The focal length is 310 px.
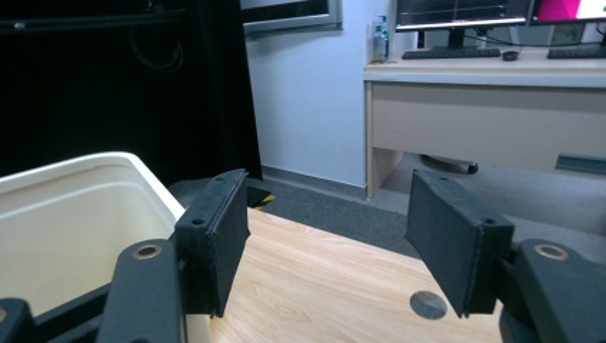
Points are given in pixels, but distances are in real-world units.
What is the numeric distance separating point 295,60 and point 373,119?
0.509 metres

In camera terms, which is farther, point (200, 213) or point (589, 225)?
point (589, 225)

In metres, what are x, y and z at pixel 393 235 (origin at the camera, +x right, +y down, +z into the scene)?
(0.430, 0.301, 1.459)

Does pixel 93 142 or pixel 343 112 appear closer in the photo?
pixel 93 142

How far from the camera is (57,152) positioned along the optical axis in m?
1.202

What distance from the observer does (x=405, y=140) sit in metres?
1.508

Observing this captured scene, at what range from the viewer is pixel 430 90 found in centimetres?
133.0

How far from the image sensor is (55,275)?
0.235m

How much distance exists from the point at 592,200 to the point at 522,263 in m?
2.015

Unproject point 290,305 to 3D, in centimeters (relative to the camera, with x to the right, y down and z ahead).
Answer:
(-1.7, 19.7, 45.6)

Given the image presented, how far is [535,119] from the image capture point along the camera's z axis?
115.8 centimetres

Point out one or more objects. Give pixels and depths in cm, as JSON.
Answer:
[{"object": "pale desk", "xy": [486, 115], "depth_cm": 124.7}]

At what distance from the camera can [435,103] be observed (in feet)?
4.411

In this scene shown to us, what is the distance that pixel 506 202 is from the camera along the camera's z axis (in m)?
1.582

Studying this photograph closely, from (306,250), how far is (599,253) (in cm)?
136.6

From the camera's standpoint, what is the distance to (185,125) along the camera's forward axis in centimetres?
164.4

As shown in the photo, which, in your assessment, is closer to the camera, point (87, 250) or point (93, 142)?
point (87, 250)

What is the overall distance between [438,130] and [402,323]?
45.51 inches
